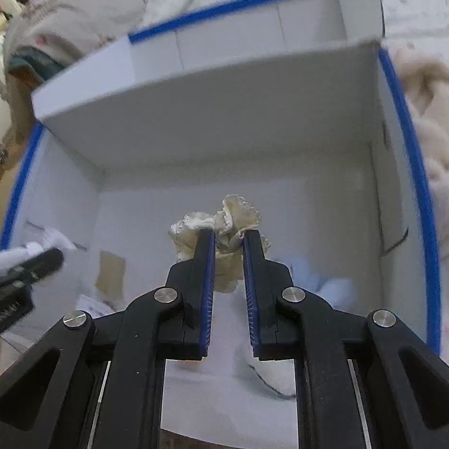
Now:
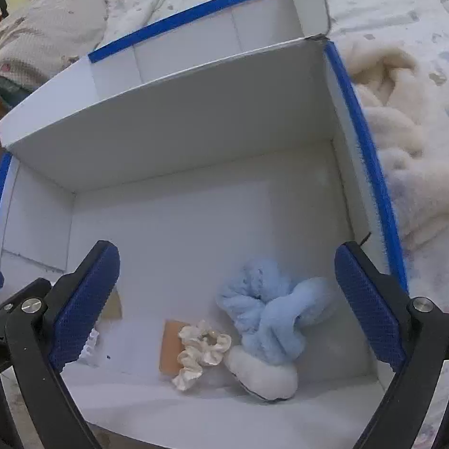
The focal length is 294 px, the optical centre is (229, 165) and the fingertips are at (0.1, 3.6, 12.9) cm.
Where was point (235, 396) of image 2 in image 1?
[249, 389]
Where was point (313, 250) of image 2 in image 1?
[344, 251]
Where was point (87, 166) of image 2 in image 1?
[122, 145]
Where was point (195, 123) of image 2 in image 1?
[240, 113]
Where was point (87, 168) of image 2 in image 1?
[122, 148]
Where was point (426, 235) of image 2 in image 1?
out of view
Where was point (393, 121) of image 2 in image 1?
[431, 132]
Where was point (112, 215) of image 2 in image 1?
[143, 197]
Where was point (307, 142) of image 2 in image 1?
[345, 144]
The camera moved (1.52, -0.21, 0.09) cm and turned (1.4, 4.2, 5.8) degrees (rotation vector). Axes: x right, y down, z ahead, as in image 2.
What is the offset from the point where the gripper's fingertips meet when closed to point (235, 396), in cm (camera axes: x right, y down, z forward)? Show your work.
In image 1: (249, 389)
Lens distortion: too large to triangulate
Depth ≈ 16.7 cm
Right of the camera ≈ 0.5 cm
Down from the camera ≈ 17.0 cm
Offset = (right, down, depth) − fingertips = (0.5, 17.0, 16.7) − (0.1, 3.6, 12.9) = (0.4, 13.4, 3.8) cm
Between the fingers? no
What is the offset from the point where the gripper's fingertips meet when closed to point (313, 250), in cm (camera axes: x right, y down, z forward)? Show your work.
In image 1: (344, 251)
Lens distortion: too large to triangulate
Depth ≈ 22.9 cm
Right of the camera ≈ 7.0 cm
Down from the camera ≈ 7.0 cm
Offset = (right, down, depth) − fingertips = (7.0, 7.0, 22.9) − (0.1, 3.6, 12.9) = (6.9, 3.4, 10.0) cm
Between the fingers? no
